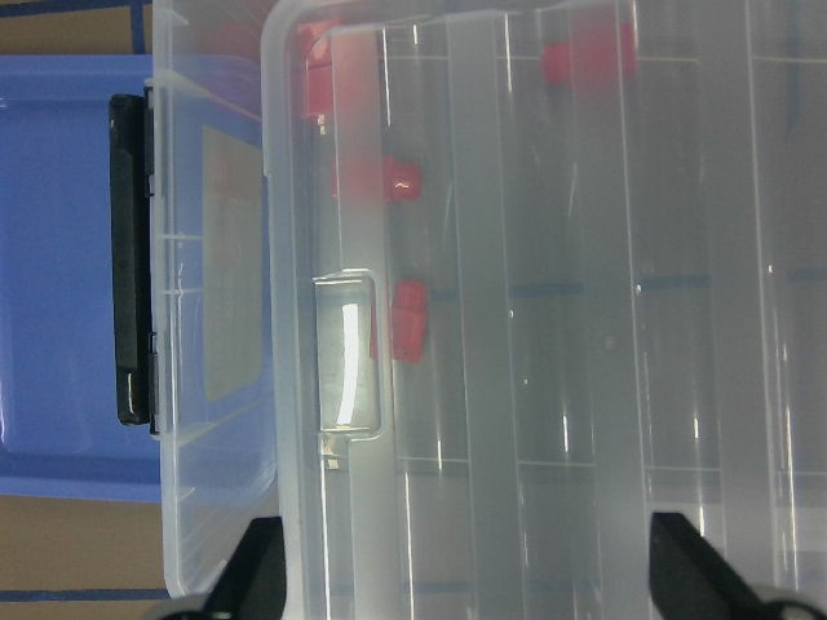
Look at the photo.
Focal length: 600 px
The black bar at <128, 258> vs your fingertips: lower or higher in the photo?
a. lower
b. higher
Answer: b. higher
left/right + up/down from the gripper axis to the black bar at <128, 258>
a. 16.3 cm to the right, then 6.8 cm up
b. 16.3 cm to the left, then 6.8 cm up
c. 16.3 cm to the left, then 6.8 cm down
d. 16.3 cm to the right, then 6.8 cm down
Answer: b. 16.3 cm to the left, then 6.8 cm up
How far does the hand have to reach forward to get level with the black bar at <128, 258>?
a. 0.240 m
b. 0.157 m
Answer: b. 0.157 m
